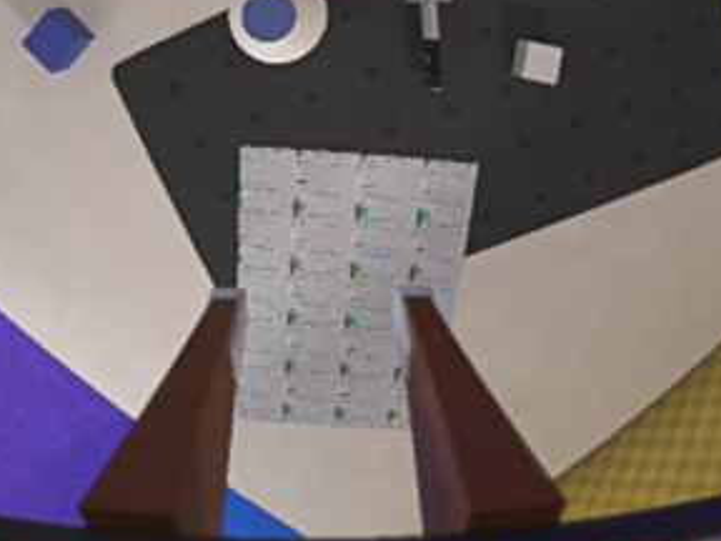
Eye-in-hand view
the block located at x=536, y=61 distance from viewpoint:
47 cm
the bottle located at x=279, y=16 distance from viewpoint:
31 cm
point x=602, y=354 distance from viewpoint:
62 cm
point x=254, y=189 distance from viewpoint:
53 cm
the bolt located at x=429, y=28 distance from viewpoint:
46 cm
